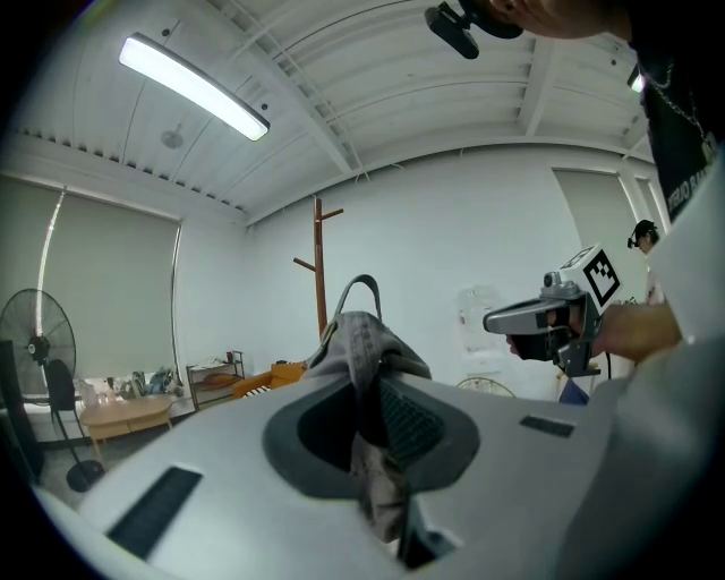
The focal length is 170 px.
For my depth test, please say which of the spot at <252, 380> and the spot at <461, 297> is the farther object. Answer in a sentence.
Comparing the spot at <252, 380> with the spot at <461, 297>, the object at greater depth is the spot at <252, 380>.
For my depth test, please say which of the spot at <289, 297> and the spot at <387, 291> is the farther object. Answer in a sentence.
Comparing the spot at <289, 297> with the spot at <387, 291>, the object at greater depth is the spot at <289, 297>.
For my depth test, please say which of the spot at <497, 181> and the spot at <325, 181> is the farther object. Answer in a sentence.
Comparing the spot at <497, 181> with the spot at <325, 181>, the object at greater depth is the spot at <325, 181>.
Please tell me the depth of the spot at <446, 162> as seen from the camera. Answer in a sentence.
By my estimate, the spot at <446, 162> is 1.45 m from the camera.
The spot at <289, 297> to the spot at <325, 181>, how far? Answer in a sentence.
Going straight from the spot at <289, 297> to the spot at <325, 181> covers 1.45 m.
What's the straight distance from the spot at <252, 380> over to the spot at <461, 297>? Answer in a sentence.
The distance separating the spot at <252, 380> and the spot at <461, 297> is roughly 2.26 m.
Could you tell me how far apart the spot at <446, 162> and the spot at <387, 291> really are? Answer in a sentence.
The segment joining the spot at <446, 162> and the spot at <387, 291> has a length of 1.51 m.
